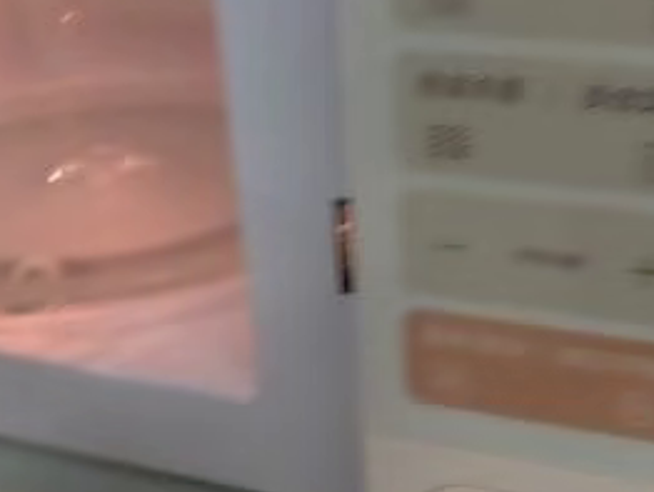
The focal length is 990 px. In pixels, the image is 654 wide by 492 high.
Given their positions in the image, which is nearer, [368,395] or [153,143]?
[368,395]

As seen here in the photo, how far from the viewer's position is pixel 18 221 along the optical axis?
0.383 m

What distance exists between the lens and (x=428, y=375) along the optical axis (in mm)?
204

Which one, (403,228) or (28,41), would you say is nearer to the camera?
(403,228)

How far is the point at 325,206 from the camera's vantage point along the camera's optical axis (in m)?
0.199

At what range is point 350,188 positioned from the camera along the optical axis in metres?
0.193

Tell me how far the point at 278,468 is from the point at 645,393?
0.112 meters

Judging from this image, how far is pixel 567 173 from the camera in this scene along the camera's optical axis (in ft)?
0.568

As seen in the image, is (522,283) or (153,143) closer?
(522,283)

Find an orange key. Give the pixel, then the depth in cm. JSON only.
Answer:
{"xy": [542, 380], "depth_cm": 19.3}

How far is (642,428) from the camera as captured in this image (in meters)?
0.189

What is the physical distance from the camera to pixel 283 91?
0.192 m

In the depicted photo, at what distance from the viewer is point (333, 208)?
0.651 feet

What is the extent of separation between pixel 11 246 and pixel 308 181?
0.642 feet

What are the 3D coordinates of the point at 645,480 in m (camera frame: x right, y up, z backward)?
(0.065, -0.048, -0.194)

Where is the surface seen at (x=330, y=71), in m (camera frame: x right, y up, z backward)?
(0.001, 0.032, -0.186)

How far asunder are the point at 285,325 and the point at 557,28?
0.296ft

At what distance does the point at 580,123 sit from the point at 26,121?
38.4 centimetres
